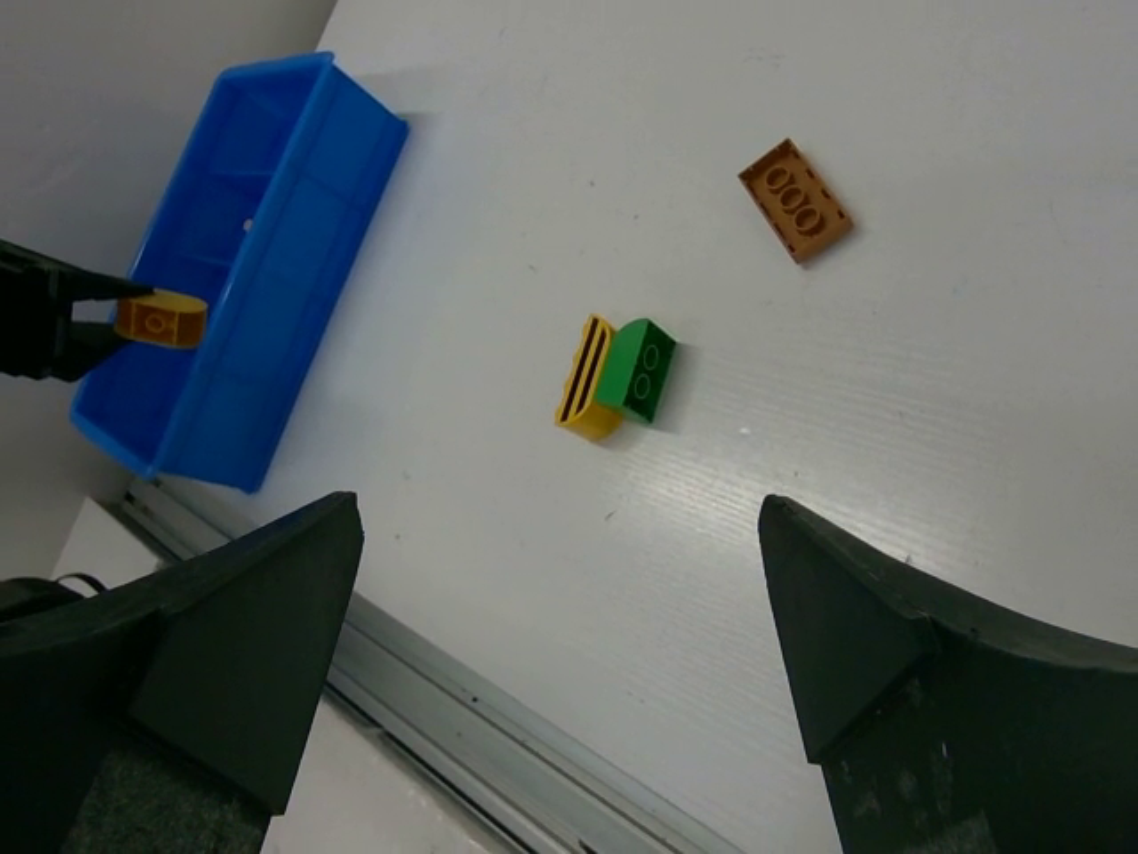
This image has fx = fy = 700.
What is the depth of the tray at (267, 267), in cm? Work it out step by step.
Physical size ≈ 33.5 cm
Edges: (154, 476), (330, 54)
Apparent size = √((330 - 154)² + (476 - 54)²) = 457 px
Distance = focal length × physical size / apparent size = 700 × 33.5 / 457 = 51.3 cm
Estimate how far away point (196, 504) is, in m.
0.616
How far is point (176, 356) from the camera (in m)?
0.651
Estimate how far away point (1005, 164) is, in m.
0.303
